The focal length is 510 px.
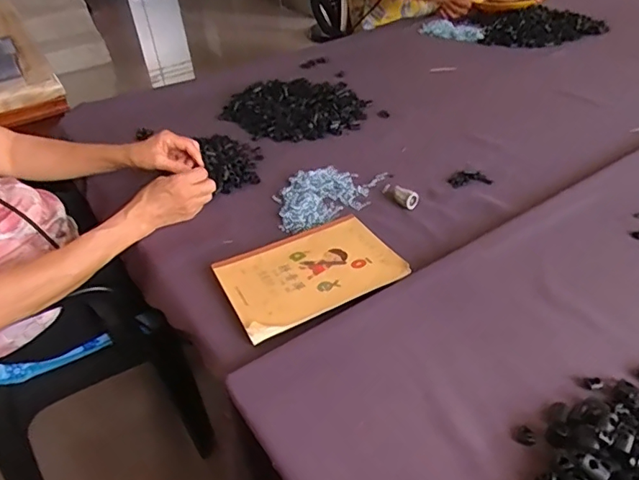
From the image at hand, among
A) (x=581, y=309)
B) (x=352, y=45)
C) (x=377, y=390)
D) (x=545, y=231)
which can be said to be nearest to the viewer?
(x=377, y=390)

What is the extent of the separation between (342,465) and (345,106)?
2.548 feet

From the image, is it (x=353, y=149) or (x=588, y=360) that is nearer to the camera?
(x=588, y=360)

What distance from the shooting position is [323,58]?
137.1cm

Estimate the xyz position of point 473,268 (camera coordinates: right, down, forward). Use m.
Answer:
(0.182, 0.034, 0.601)

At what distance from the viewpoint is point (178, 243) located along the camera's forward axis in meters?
0.739

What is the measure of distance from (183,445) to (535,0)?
4.807ft

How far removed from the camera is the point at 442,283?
1.920 ft

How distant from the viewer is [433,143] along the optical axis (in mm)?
905

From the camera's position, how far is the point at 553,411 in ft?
1.440

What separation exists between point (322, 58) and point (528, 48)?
1.767 ft

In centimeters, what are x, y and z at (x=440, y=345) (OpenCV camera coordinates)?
(12.3, 10.7, 51.5)

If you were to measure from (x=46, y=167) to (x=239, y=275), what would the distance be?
46.1cm

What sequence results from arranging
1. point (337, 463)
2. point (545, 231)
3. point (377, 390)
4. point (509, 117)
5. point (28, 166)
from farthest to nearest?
point (509, 117) → point (28, 166) → point (545, 231) → point (377, 390) → point (337, 463)

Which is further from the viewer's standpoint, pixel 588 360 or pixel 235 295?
pixel 235 295

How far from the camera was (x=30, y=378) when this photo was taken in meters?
0.828

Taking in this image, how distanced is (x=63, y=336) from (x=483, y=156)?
78.7 cm

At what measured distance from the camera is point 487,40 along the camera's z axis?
4.522 feet

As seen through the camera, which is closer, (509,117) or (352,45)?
(509,117)

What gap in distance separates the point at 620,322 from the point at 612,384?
9.0 centimetres

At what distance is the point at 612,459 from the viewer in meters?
0.390

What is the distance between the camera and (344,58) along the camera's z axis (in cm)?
137.4

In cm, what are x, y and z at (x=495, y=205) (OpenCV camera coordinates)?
(26.1, -5.1, 75.3)
